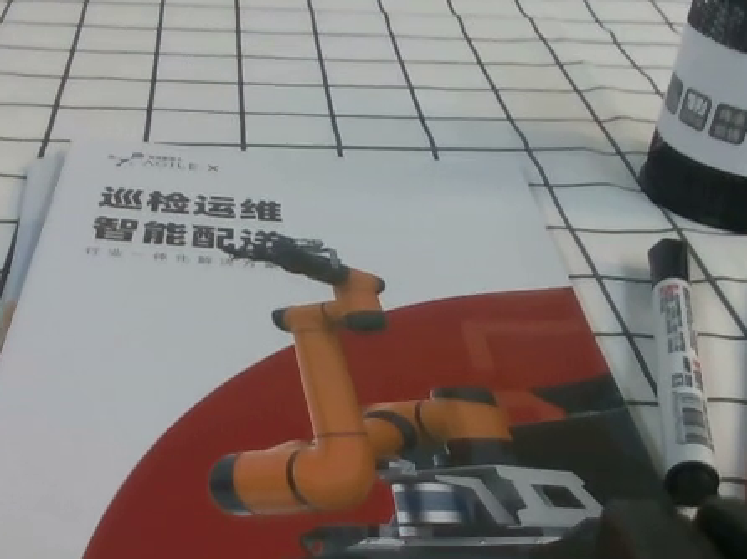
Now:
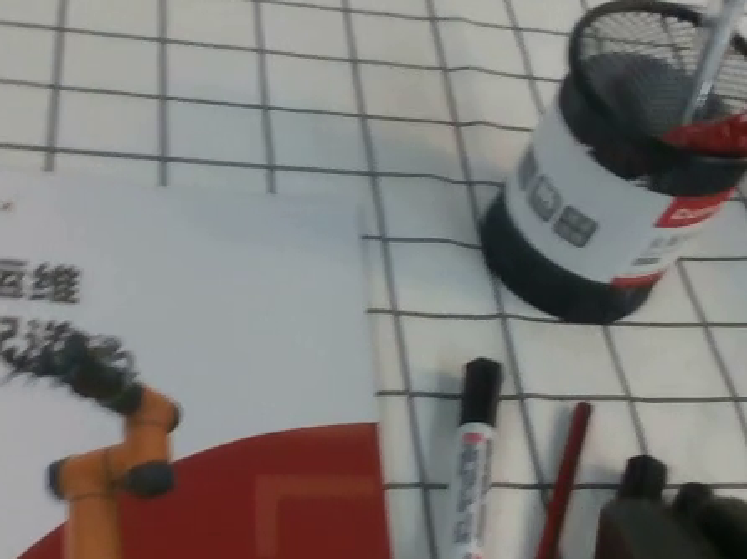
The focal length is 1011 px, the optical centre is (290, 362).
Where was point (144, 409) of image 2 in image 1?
[352, 280]
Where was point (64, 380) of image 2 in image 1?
[277, 263]
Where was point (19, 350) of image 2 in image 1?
[236, 245]
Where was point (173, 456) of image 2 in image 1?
[382, 308]
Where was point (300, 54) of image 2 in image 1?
[446, 89]
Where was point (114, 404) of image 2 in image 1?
[324, 277]
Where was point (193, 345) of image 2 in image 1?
[387, 244]
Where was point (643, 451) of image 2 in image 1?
out of view
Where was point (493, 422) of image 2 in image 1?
[687, 279]
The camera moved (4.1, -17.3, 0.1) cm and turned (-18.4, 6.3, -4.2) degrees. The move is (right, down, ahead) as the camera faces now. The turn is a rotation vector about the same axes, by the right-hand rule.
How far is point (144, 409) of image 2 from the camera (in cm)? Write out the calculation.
Match in image 1: (352, 280)
Lens distortion: small
Corrected for the turn = (352, 280) rotated by (18.4, -6.3, 4.2) degrees = (259, -67)
Shift in y = -67 − 409 = -476 px
Pixels from centre = -67 − 362 = -429 px
Depth = (focal length × move down − pixels from centre × move ahead) / shift = (1011 × (-17.3) − (-429) × 0.1) / (-476) = (-17490.3 − (-42.9)) / (-476) = -17447.4 / (-476) = 36.7 cm
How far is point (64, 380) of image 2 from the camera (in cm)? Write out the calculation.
Match in image 1: (277, 263)
Lens distortion: small
Corrected for the turn = (277, 263) rotated by (18.4, -6.3, 4.2) degrees = (179, -95)
Shift in y = -95 − 380 = -475 px
Pixels from centre = -95 − 362 = -457 px
Depth = (focal length × move down − pixels from centre × move ahead) / shift = (1011 × (-17.3) − (-457) × 0.1) / (-475) = (-17490.3 − (-45.7)) / (-475) = -17444.6 / (-475) = 36.7 cm
